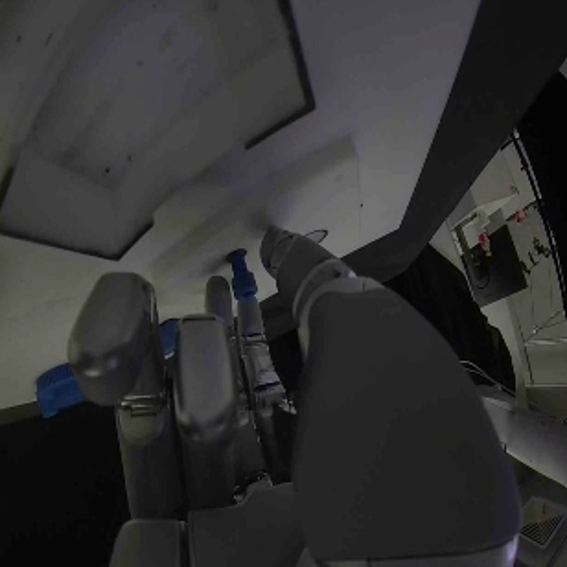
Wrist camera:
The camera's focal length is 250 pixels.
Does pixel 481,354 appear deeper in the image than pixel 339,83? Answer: Yes
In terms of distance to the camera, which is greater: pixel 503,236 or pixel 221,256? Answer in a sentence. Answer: Looking at pixel 503,236 and pixel 221,256, the one further back is pixel 503,236.
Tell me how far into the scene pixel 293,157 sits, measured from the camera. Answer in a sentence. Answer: Looking through the camera, pixel 293,157 is about 3.7 in away.
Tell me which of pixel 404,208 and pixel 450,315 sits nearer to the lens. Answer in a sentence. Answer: Of pixel 404,208 and pixel 450,315, the camera is closer to pixel 404,208.
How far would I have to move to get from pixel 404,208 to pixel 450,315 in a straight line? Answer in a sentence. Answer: Between pixel 404,208 and pixel 450,315, the distance is 50.1 in.
